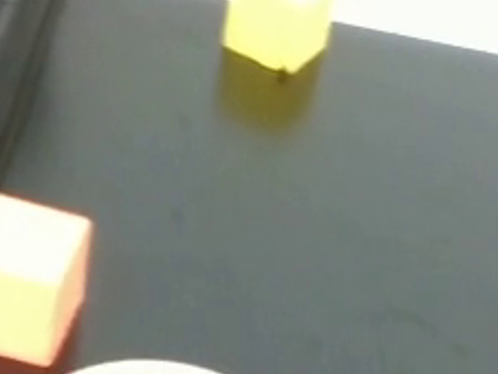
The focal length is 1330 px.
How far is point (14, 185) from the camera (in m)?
0.508
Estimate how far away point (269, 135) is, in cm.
57.0
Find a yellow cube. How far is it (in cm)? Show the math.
Position in the image: (278, 31)
Opposite edges: (224, 24), (329, 35)
Apparent span = √((329 - 224)² + (35 - 24)²) = 106 px
Actual span ≈ 5.0 cm
Distance = focal length × actual span / apparent span = 1330 × 5.0 / 106 = 62.7 cm
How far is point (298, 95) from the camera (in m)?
0.597
